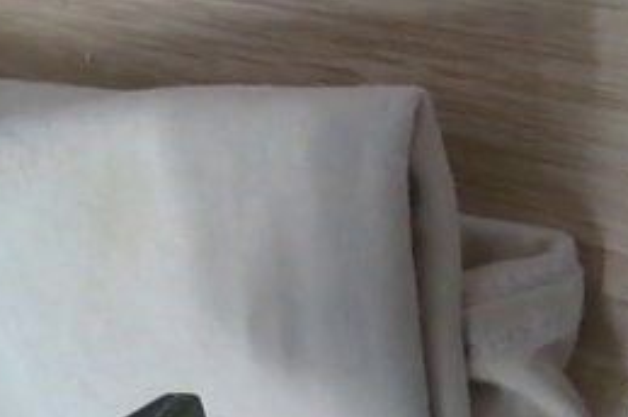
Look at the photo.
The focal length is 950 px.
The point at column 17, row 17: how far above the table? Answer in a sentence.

It's 0.0 cm up.

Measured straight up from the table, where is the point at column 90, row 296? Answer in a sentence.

It's 2.4 cm up.

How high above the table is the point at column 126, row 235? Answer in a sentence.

It's 2.4 cm up.

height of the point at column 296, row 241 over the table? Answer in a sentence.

It's 2.4 cm up.

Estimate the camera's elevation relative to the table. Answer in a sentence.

It's 11.9 cm up.

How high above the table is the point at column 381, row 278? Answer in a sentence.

Its height is 2.5 cm.

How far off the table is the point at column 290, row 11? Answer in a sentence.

Its height is 0.0 cm.

